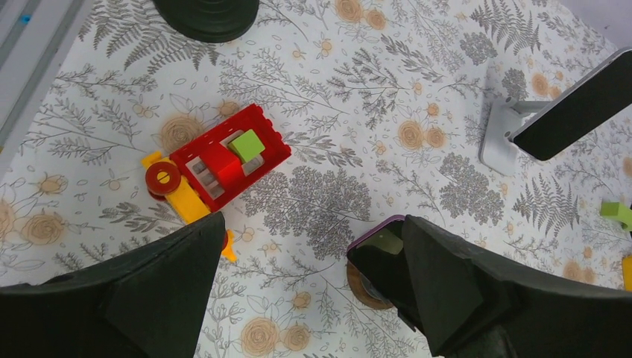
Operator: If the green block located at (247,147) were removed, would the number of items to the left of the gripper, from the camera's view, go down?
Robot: Yes.
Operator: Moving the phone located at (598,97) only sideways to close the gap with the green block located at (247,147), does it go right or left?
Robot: Left.
